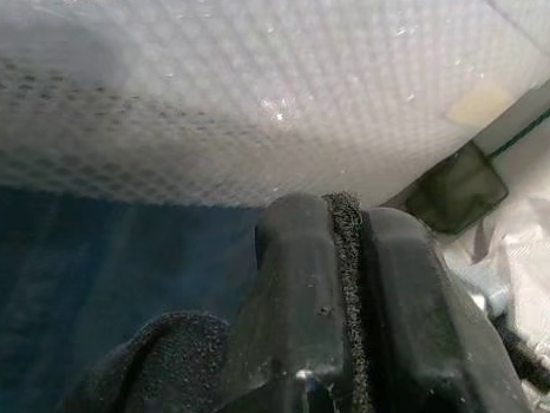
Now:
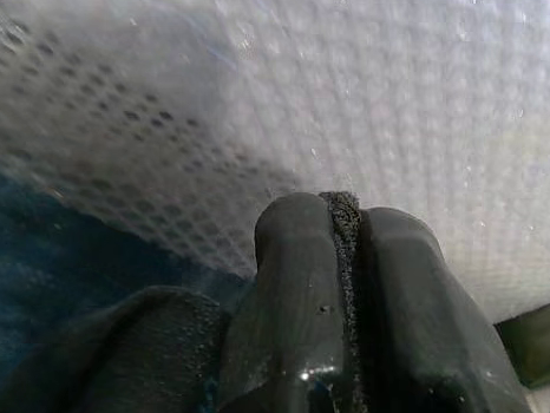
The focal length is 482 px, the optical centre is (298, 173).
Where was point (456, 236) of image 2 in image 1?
[329, 117]
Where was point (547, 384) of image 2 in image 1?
[468, 226]
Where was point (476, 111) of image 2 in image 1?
[296, 6]
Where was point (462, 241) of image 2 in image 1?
[337, 120]
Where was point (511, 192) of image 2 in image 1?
[358, 67]
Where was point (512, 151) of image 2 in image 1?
[343, 32]
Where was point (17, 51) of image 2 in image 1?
out of view
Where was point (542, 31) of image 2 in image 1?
out of view
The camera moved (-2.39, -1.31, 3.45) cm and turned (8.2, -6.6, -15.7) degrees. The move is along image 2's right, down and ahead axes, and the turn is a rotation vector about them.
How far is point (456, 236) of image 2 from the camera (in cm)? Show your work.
Same point in image 1: (329, 117)
Lens distortion: small
Without the rotation = (329, 117) rotated by (-8.2, 6.6, 15.7) degrees = (389, 203)
Shift in x = 389 − 456 = -67 px
Pixels from centre = 389 − 298 = 91 px
Depth = (focal length × move right − pixels from centre × move ahead) / shift = (482 × (-2.39) − 91 × 3.45) / (-67) = (-1151.98 − 313.95) / (-67) = -1465.93 / (-67) = 21.9 cm
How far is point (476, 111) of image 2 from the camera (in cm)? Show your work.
Same point in image 1: (296, 6)
Lens distortion: small
Without the rotation = (296, 6) rotated by (-8.2, 6.6, 15.7) degrees = (385, 91)
Shift in x = 385 − 476 = -91 px
Pixels from centre = 385 − 298 = 87 px
Depth = (focal length × move right − pixels from centre × move ahead) / shift = (482 × (-2.39) − 87 × 3.45) / (-91) = (-1151.98 − 300.15) / (-91) = -1452.13 / (-91) = 16.0 cm
